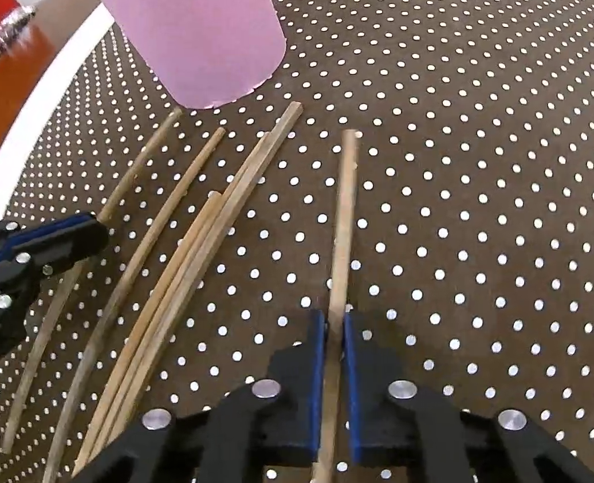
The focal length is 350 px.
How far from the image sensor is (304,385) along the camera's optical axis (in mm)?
85

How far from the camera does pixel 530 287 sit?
0.128 m

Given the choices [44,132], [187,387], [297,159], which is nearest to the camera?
[187,387]

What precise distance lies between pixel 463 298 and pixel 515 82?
0.133m

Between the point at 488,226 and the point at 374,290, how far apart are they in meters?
0.059

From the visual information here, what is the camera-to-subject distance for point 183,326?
0.160m

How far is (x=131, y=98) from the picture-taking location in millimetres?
236

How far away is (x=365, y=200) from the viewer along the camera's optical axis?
160mm

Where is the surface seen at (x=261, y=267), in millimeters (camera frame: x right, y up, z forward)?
(-16, -12, 161)

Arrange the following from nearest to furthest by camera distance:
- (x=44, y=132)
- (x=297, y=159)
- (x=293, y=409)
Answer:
(x=293, y=409) < (x=297, y=159) < (x=44, y=132)

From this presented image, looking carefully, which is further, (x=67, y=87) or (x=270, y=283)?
(x=67, y=87)

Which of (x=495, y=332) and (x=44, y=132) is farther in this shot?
(x=44, y=132)

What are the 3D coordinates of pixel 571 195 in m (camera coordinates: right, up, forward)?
(0.134, 0.022, 0.134)

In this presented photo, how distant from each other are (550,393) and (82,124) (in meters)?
0.352

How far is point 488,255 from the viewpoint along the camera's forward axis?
137mm

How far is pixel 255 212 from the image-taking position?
17.1 cm

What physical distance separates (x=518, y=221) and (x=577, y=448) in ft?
0.364

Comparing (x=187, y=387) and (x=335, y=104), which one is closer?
(x=187, y=387)

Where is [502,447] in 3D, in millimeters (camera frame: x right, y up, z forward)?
(41, -43, 55)

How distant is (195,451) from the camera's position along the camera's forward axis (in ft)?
0.221

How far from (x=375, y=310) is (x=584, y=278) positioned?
0.100 meters

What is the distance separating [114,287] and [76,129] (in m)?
0.157

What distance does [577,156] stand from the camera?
0.456 ft
